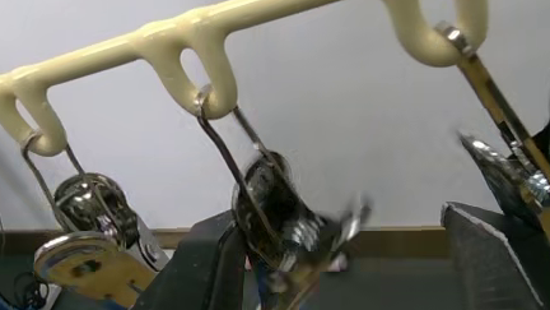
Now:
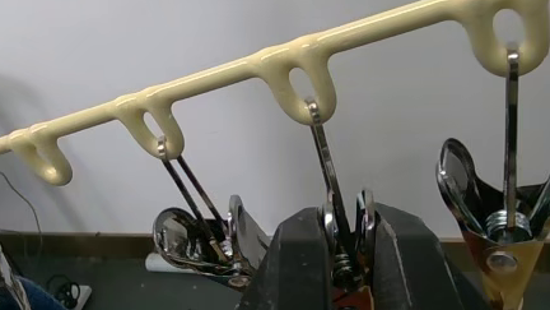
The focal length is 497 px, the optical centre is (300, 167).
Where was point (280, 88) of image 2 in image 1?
moved
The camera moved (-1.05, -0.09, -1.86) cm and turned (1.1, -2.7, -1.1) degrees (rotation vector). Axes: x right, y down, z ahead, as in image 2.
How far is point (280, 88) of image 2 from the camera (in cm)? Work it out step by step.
In image 1: it moved, so can't triangulate
Depth ≈ 11.9 cm
